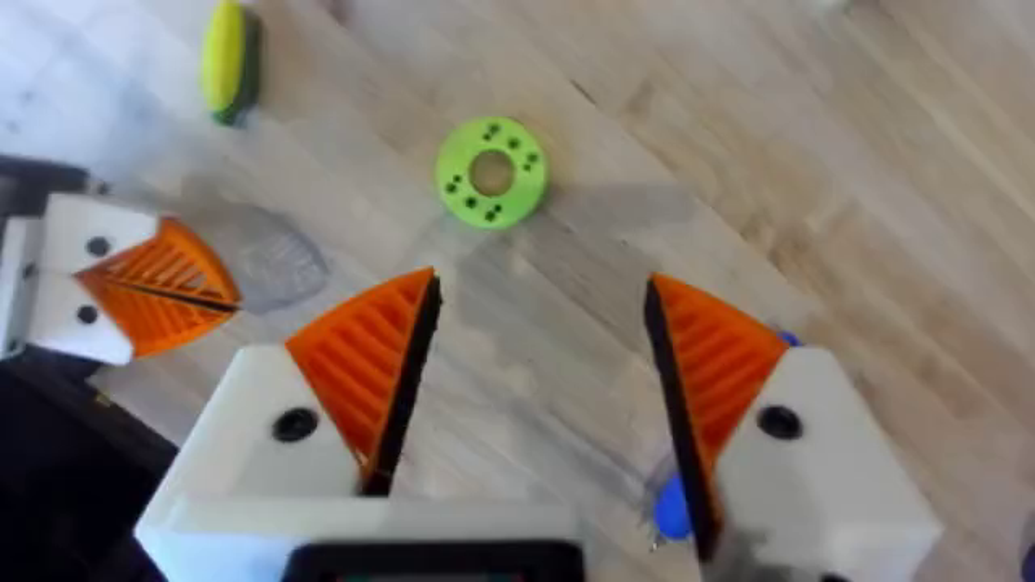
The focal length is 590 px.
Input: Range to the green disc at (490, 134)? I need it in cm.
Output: 47.1
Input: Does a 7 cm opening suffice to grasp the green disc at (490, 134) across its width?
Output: No.
